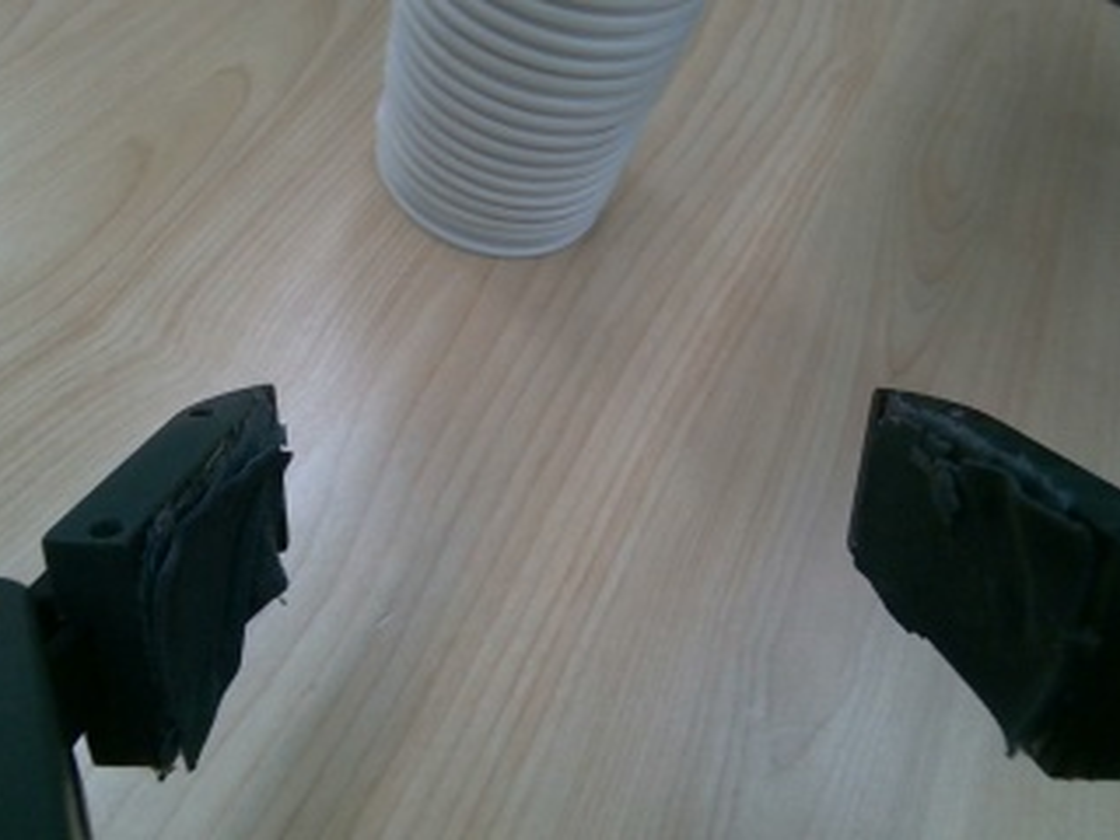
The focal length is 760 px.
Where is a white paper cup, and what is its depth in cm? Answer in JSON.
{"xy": [526, 78], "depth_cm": 16.8}
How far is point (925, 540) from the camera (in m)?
0.072
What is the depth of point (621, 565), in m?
0.186
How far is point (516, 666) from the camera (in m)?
0.169
